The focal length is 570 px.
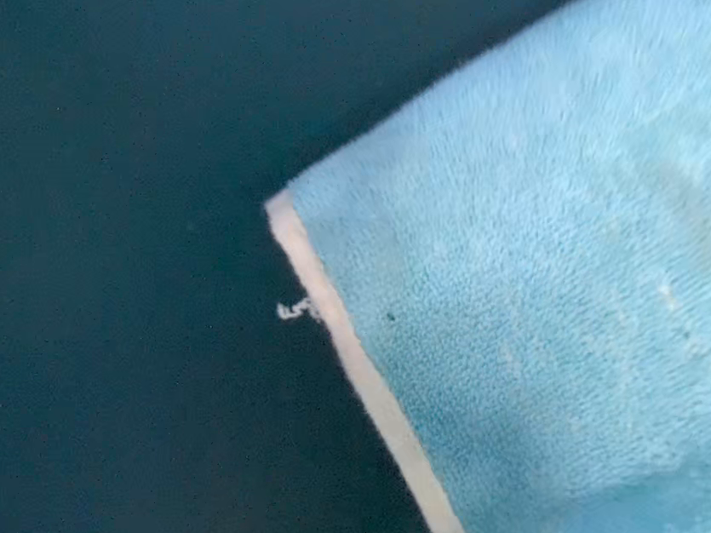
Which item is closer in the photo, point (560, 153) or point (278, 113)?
point (560, 153)

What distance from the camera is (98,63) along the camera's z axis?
0.174 m

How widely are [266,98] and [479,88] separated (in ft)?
0.189

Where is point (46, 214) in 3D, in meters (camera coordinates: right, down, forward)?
(-0.080, -0.013, 0.175)

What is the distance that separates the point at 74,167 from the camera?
0.173 m

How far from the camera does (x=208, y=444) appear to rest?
0.526 feet

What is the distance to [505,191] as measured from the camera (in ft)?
0.443

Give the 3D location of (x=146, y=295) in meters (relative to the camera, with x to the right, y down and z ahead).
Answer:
(-0.053, 0.007, 0.167)

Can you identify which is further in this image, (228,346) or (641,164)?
(228,346)

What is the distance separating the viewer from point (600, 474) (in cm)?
12.9

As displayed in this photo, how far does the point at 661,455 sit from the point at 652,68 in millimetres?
88

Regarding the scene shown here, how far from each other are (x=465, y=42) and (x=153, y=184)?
91 millimetres

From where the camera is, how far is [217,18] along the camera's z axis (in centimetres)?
16.6

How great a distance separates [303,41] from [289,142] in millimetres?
26

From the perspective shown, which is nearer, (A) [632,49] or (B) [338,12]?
(A) [632,49]

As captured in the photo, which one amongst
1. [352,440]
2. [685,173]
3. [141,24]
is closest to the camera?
[685,173]

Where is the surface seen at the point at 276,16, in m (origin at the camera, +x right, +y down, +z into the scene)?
(-0.019, -0.063, 0.163)

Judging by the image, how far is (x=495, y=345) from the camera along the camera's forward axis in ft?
0.446

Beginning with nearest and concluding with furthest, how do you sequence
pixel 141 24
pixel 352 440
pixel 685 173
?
1. pixel 685 173
2. pixel 352 440
3. pixel 141 24

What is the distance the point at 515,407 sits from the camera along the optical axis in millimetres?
135

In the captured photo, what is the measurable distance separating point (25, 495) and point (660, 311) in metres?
0.169

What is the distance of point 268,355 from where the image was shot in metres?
0.158
